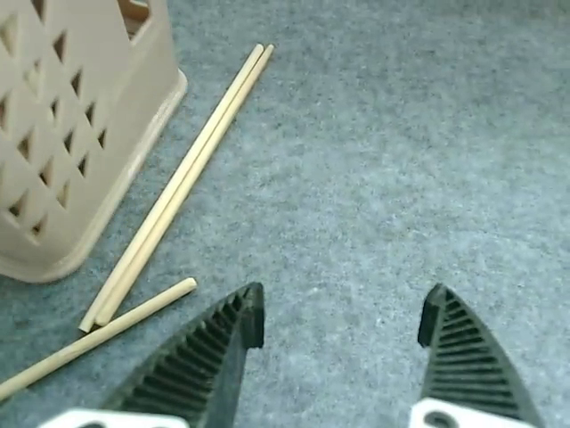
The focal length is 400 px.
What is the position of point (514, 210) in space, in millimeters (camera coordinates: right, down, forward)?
(119, -2, 220)

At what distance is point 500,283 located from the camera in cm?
19.8

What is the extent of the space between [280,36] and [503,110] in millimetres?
154

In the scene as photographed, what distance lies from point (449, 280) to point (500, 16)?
0.233 meters

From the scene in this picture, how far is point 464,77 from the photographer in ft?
0.889

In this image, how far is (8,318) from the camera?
167 mm

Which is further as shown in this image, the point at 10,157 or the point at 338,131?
the point at 338,131

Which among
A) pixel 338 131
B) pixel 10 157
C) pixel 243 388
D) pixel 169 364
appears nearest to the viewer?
pixel 169 364

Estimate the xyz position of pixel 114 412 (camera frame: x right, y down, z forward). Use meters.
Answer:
(-0.034, 0.037, 0.075)

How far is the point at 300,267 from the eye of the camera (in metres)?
0.192

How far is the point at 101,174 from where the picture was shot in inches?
7.18

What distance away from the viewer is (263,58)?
0.258m

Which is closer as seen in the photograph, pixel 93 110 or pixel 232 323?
pixel 232 323

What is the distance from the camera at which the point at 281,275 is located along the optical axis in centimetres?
18.9

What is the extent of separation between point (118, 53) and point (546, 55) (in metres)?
0.288

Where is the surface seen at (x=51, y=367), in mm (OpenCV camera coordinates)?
(-95, 60, 157)

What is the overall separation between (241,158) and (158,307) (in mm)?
90

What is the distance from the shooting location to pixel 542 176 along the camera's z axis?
0.235 meters

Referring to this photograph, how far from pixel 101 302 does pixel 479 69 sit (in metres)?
0.270

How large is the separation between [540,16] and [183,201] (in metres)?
0.314

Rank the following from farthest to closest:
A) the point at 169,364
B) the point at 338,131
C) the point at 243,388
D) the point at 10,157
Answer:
the point at 338,131 > the point at 243,388 > the point at 10,157 > the point at 169,364

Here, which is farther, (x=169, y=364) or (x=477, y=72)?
(x=477, y=72)

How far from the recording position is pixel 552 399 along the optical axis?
0.569 feet
